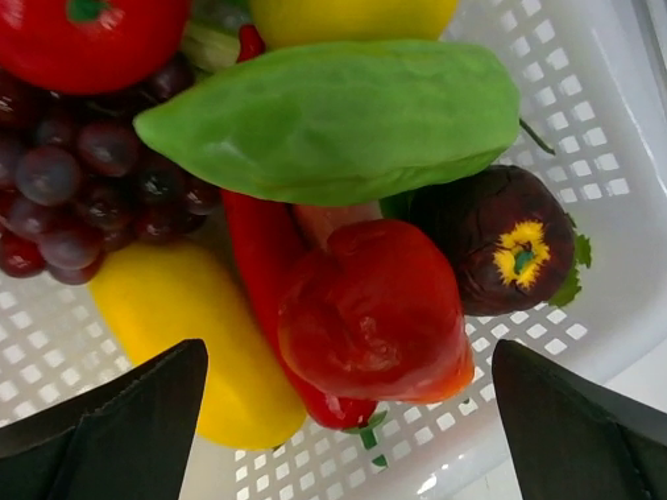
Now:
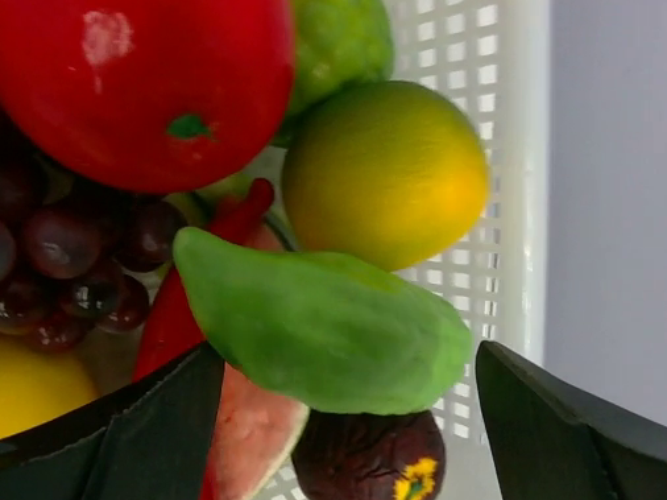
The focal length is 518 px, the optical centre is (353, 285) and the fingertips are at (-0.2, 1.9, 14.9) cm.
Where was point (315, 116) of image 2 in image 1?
out of view
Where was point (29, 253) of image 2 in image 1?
[90, 163]
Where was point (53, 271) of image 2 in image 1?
[111, 171]
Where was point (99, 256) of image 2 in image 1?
[138, 148]
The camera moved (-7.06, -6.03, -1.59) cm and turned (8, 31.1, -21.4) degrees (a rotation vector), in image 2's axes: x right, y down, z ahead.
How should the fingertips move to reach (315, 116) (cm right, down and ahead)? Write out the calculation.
In image 1: out of view, so can't triangulate
Depth by eye ≈ 17.7 cm
Right of the camera = (x - centre x) * depth / focal length = (315 - 353) * 17.7 / 518 = -1.3 cm
Down from the camera = (y - centre y) * depth / focal length = (116 - 285) * 17.7 / 518 = -5.8 cm
From the fingertips = (right, down, depth) - fingertips = (-1.3, -5.8, 17.7) - (-0.2, 1.9, 14.9) = (-1.1, -7.7, 2.8) cm
Between the fingers? no
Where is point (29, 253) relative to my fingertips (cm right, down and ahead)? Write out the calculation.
In image 1: (90, 163)
Lens distortion: small
Corrected for the turn = (90, 163) rotated by (-8, -31.1, 21.4) degrees = (-319, -13)
Parallax in x = -319 - 29 = -348 px
Pixels from centre = -319 - 353 = -672 px
Depth = (focal length * move right - pixels from centre * move ahead) / parallax = (518 * (-7.06) - (-672) * (-1.59)) / (-348) = (-3657.08 - 1068.48) / (-348) = -4725.56 / (-348) = 13.6 cm
Right of the camera = (x - centre x) * depth / focal length = (29 - 353) * 13.6 / 518 = -8.5 cm
Down from the camera = (y - centre y) * depth / focal length = (253 - 285) * 13.6 / 518 = -0.8 cm
From the fingertips = (right, down, depth) - fingertips = (-8.5, -0.8, 13.6) - (-0.2, 1.9, 14.9) = (-8.3, -2.7, -1.3) cm
Between the fingers? no
